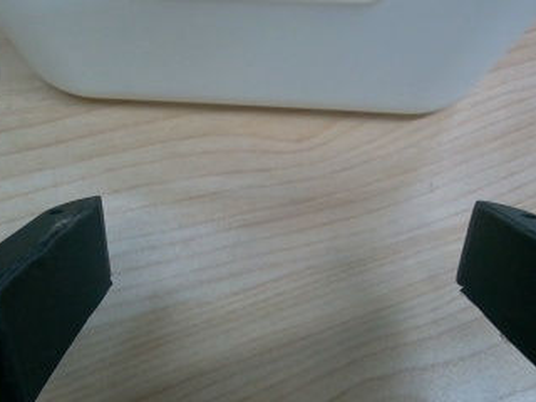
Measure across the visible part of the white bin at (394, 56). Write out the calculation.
True size ≈ 15.9 cm
Edges: (25, 56), (498, 56)
Size in pixels = 498 − 25 = 473 px
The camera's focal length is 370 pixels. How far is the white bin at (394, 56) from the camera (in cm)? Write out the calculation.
Depth = focal length × true size / size in pixels = 370 × 15.9 / 473 = 12.4 cm
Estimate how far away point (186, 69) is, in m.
0.124
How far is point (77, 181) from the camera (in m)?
0.130
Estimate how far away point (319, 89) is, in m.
0.129
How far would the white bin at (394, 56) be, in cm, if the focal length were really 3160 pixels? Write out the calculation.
Depth = focal length × true size / size in pixels = 3160 × 15.9 / 473 = 106.2 cm
